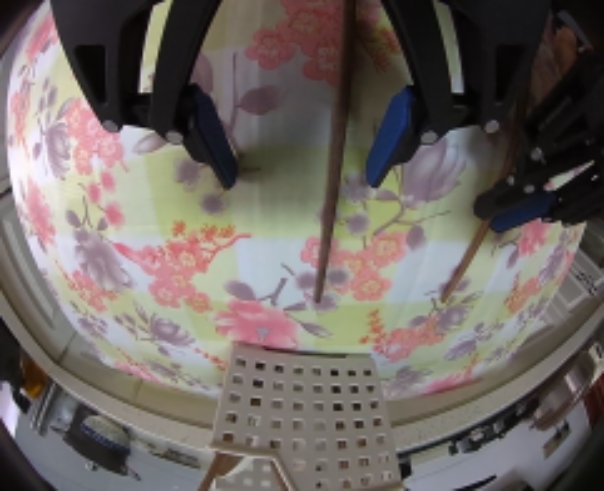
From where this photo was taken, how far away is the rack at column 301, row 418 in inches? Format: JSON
{"answer_in": 5.6}
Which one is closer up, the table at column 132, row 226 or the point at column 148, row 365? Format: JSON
{"answer": "table at column 132, row 226"}
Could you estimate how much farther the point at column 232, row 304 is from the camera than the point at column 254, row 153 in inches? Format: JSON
{"answer_in": 2.2}
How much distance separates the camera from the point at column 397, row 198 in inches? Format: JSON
{"answer_in": 5.2}
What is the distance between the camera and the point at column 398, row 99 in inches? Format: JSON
{"answer_in": 2.6}
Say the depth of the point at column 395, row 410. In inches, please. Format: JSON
{"answer_in": 10.4}
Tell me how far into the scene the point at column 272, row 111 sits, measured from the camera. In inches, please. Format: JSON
{"answer_in": 4.2}
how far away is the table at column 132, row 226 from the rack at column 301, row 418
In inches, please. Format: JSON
{"answer_in": 7.6}
